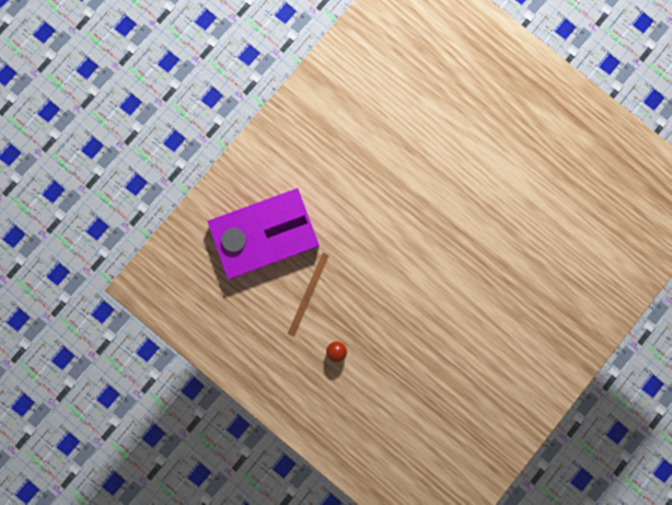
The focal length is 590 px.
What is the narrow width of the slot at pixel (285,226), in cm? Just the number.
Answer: 1.9
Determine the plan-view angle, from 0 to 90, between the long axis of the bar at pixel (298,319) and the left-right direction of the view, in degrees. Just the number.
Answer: 67
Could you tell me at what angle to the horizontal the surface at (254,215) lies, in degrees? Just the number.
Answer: 0
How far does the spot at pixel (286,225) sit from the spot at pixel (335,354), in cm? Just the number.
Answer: 28.3
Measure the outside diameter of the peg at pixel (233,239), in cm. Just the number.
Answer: 4.7
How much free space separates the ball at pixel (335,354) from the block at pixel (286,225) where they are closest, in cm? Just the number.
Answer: 19.2
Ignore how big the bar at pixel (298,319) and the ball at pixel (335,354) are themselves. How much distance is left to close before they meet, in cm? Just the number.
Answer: 7.1
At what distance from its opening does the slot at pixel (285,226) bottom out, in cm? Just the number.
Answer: 3.5
